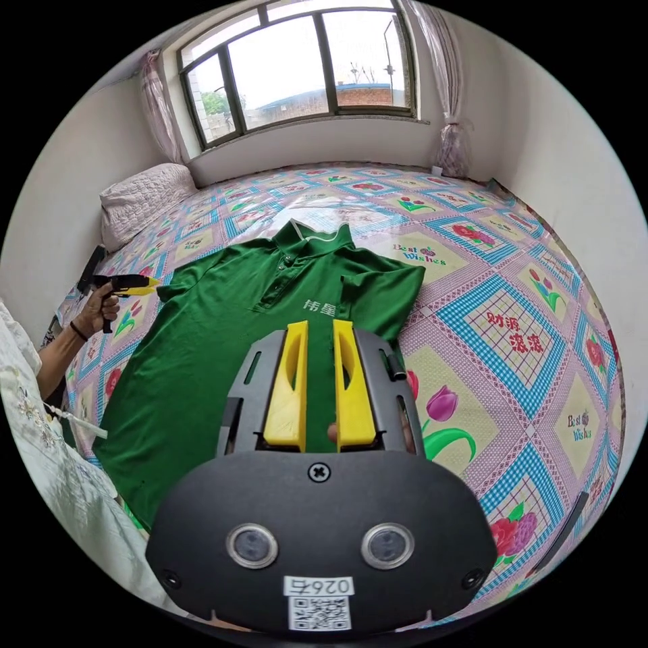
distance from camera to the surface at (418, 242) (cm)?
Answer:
43.4 cm
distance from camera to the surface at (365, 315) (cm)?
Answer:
31.1 cm
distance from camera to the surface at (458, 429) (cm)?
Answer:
19.6 cm
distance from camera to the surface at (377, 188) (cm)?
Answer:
71.9 cm
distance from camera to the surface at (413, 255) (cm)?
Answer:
40.4 cm
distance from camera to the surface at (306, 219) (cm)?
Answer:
56.2 cm
